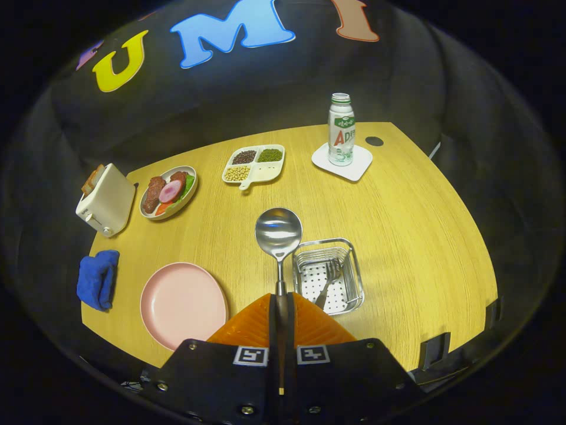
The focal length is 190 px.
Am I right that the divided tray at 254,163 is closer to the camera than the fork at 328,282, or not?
No.
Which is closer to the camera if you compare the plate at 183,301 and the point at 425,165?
The plate at 183,301.
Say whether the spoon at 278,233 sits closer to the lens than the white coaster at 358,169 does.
Yes.
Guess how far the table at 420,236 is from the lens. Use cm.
About 29.5 centimetres.
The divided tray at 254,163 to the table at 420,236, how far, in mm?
About 443 millimetres.
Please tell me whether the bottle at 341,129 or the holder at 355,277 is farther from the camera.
The bottle.
